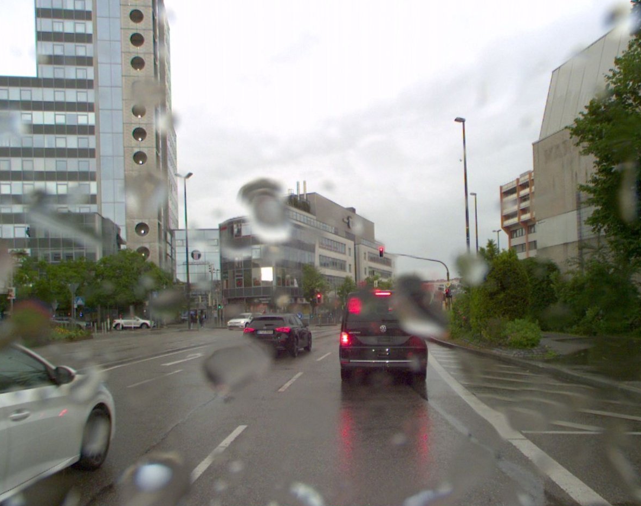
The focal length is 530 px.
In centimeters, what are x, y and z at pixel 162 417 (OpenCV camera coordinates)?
(-232, 239, 750)

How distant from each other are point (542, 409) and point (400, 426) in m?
3.22

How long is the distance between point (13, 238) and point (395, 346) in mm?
78732

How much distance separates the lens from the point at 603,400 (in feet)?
27.7

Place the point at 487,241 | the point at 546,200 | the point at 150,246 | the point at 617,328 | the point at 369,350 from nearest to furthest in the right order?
the point at 369,350
the point at 487,241
the point at 617,328
the point at 546,200
the point at 150,246

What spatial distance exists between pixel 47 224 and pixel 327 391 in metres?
77.0

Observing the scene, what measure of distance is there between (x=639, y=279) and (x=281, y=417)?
74.6 ft

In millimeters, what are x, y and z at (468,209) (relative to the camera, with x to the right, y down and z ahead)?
(8739, -2375, 31524)

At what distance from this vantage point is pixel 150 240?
256ft

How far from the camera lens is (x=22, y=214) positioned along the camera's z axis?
7556 centimetres

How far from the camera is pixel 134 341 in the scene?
2821 centimetres

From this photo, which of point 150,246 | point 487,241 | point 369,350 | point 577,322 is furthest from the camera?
point 150,246

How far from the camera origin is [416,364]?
10.5m

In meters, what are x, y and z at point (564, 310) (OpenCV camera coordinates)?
(11.70, 2.79, 25.12)

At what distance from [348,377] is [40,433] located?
23.7 ft

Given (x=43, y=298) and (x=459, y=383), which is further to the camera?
(x=43, y=298)

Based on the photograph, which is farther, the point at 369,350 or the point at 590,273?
the point at 590,273

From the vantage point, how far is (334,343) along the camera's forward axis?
10.8m

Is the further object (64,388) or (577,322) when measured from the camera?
(577,322)

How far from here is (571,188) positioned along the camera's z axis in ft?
95.3

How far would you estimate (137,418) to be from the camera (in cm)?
740

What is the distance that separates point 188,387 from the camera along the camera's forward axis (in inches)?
410

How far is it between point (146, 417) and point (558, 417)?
5.87m
